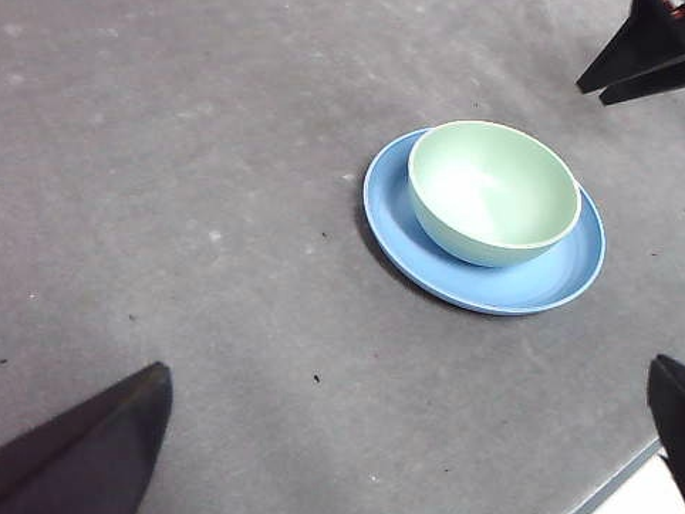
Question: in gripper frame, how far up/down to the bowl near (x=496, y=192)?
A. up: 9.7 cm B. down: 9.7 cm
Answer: B.

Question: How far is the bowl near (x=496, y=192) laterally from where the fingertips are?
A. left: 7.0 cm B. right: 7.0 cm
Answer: B.

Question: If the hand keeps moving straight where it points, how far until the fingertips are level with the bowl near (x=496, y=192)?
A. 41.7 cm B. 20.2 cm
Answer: A.

